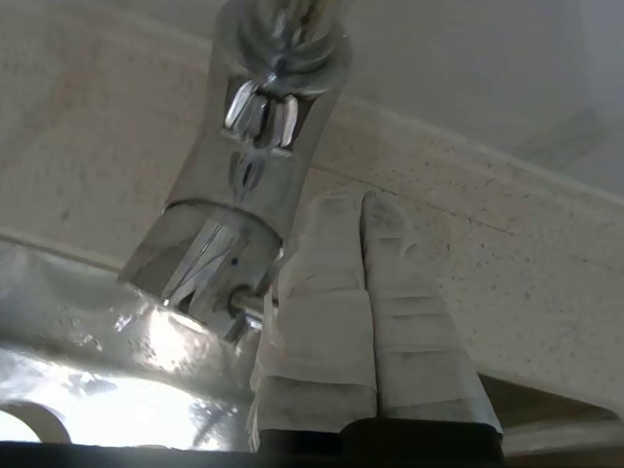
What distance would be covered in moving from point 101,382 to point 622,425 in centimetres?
38.0

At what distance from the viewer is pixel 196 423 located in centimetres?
38.5

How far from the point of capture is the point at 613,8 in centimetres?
17.2

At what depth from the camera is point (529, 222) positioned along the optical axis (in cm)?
26.9

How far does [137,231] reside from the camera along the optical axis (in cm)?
21.7

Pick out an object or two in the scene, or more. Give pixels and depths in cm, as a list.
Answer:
- lever stub (245,305): 14.5 cm

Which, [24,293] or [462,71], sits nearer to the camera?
[462,71]

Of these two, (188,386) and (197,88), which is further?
(188,386)

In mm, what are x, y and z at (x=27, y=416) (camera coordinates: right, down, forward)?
(-229, 147, 355)

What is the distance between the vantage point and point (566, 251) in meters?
0.28

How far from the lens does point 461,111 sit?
0.739 feet

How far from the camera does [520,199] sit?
0.847 feet

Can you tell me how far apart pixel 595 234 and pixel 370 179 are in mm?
144

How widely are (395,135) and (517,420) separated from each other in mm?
214

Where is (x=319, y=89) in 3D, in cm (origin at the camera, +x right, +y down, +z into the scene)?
(0.2, -4.8, 14.7)

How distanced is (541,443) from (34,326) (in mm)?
395

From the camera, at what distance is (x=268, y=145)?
6.14 inches

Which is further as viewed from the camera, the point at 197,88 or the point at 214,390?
the point at 214,390
